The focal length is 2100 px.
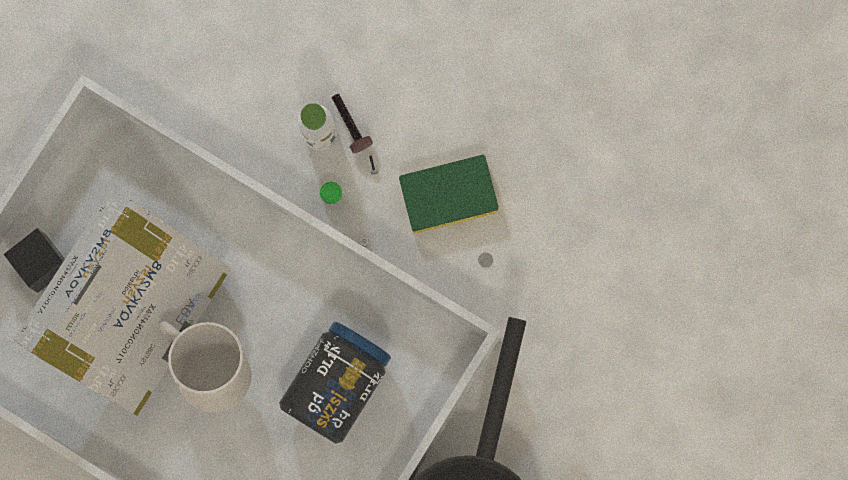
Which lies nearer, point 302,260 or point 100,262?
point 100,262

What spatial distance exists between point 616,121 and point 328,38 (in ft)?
1.232

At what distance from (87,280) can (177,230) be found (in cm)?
20.2

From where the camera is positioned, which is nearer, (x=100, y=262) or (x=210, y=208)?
(x=100, y=262)

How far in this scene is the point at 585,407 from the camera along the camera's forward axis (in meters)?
2.557

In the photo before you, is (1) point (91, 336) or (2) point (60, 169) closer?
(1) point (91, 336)

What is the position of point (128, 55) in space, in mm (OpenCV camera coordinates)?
(-372, -232, 2647)

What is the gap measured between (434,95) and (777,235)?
45.8 centimetres

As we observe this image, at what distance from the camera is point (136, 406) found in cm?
252.6

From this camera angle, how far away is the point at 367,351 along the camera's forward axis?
8.176 ft

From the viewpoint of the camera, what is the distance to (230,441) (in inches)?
100.95

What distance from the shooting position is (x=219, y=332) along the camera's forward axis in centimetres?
249.0

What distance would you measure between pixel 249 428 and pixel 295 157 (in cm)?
34.1

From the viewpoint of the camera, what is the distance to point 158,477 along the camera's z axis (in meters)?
2.561

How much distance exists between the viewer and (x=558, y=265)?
2585 mm

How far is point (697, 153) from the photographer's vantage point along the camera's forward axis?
2.601 meters

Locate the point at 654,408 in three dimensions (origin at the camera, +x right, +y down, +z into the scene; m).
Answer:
(0.280, 0.205, 2.554)
